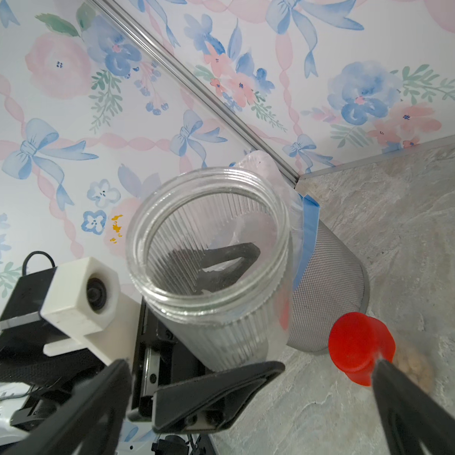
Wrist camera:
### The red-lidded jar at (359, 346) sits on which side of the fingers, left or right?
right

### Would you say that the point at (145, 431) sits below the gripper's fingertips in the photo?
yes

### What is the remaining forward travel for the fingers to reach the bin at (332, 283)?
26.2 cm

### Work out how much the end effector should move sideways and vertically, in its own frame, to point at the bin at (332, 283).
right: 11.9 cm; down: 16.5 cm

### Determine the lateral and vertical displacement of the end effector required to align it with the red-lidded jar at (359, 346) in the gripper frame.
right: 11.6 cm; down: 15.0 cm

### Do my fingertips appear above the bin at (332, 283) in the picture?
no

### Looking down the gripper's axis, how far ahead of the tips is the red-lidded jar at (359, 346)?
13.8 cm

